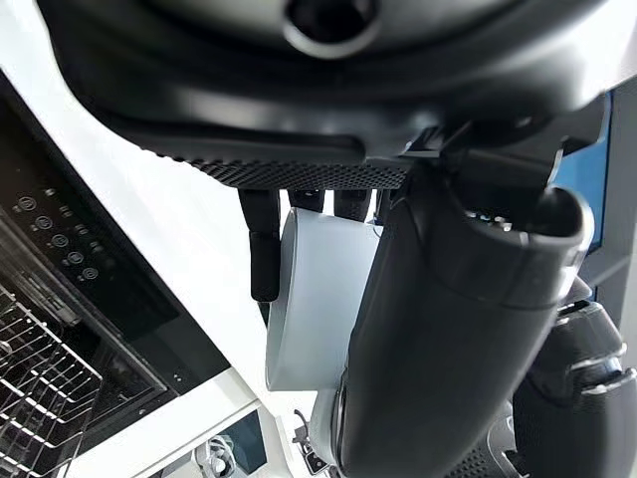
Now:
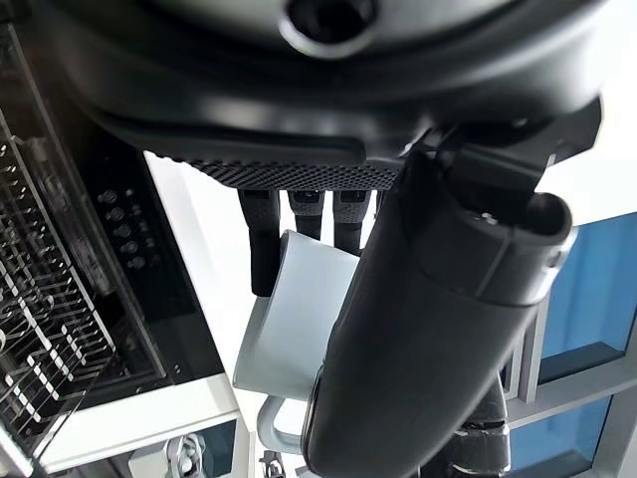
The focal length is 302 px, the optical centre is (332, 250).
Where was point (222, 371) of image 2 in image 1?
[228, 366]
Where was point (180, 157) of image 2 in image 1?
on the gripper
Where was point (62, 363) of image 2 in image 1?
[45, 409]
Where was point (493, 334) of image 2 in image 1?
on the gripper
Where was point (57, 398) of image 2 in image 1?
[52, 446]
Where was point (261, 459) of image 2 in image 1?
[294, 439]
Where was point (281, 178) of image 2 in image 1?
on the gripper
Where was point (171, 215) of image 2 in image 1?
[113, 208]
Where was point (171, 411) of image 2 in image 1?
[186, 422]
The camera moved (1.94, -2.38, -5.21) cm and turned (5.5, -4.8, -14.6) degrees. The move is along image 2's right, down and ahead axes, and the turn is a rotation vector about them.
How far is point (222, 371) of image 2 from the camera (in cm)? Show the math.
In image 1: (228, 366)
Lens distortion: small
Without the rotation = (228, 366) rotated by (-5.5, 4.8, 14.6) degrees = (223, 369)
Shift in y = 369 − 371 = -2 px, too small to triangulate
Depth ≈ 57.0 cm
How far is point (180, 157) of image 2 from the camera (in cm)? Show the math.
In image 1: it moves with the camera, so can't triangulate
Depth ≈ 6.4 cm
